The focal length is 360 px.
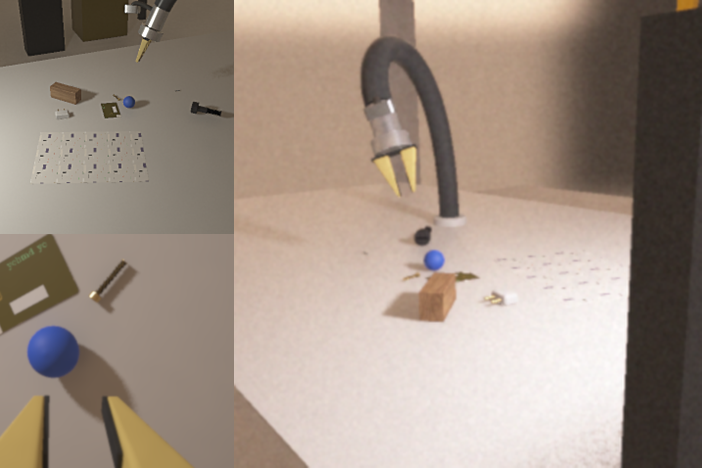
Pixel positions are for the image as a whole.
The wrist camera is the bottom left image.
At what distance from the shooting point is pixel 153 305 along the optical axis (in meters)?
0.28

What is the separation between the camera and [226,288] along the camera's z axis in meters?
0.27

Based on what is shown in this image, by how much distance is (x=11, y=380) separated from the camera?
29.8 centimetres

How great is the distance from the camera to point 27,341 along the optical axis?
0.29 m

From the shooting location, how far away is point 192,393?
0.924 ft
